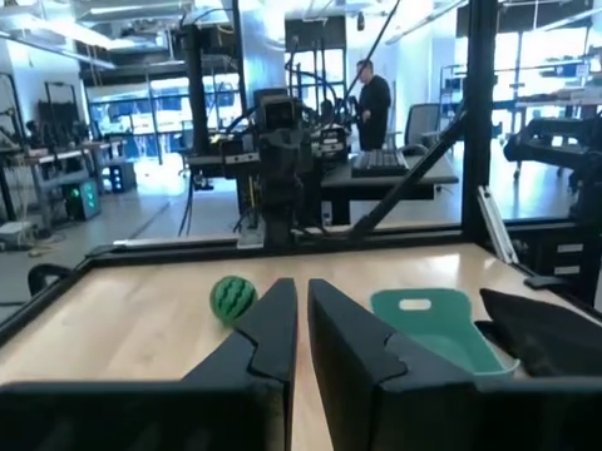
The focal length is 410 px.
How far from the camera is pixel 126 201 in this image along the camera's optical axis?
16.433 ft

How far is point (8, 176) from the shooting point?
13.988 ft

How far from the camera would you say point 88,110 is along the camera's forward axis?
15.964 ft

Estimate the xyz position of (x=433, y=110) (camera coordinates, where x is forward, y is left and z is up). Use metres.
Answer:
(3.975, -1.244, 1.089)

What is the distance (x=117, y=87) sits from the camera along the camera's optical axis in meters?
5.023

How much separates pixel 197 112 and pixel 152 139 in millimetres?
4214

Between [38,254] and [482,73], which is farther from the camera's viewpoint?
[38,254]

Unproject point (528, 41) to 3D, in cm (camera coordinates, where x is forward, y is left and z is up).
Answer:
(466.9, -248.6, 201.9)

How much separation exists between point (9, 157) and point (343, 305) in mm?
4948

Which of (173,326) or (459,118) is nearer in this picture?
(173,326)

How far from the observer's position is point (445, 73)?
4699mm

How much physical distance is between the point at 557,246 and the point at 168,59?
537.9cm

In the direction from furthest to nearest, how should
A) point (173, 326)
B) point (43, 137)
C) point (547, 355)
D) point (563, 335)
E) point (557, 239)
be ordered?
point (43, 137), point (557, 239), point (173, 326), point (563, 335), point (547, 355)

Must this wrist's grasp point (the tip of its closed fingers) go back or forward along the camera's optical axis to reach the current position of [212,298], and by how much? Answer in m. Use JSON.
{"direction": "forward", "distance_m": 0.405}

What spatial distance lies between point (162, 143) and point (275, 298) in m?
5.399

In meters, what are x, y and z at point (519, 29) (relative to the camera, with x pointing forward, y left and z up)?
(4.620, -2.369, 2.138)

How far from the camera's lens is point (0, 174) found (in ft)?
13.562

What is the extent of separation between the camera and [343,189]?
3.912ft

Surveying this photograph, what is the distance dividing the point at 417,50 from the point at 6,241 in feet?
16.371

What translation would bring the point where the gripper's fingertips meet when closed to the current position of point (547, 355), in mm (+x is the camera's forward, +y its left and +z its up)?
(293, -232, -103)

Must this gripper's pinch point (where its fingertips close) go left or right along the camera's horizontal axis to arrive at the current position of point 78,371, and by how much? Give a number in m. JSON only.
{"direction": "left", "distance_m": 0.252}

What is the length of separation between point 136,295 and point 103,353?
17.0cm

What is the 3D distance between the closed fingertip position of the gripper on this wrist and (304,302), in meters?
0.467

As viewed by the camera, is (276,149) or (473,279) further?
(473,279)

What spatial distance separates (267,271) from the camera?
70.8cm

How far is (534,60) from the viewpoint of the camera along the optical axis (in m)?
4.695

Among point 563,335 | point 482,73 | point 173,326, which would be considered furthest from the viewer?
point 482,73
